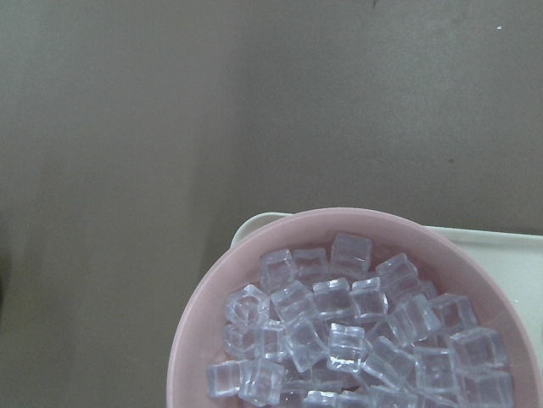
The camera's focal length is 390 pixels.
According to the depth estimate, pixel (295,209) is 34 centimetres from the camera.
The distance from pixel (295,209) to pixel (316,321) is 11 centimetres.
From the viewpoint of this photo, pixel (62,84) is 40 centimetres away.
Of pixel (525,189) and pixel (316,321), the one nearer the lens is pixel (316,321).
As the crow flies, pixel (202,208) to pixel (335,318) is 16 centimetres.
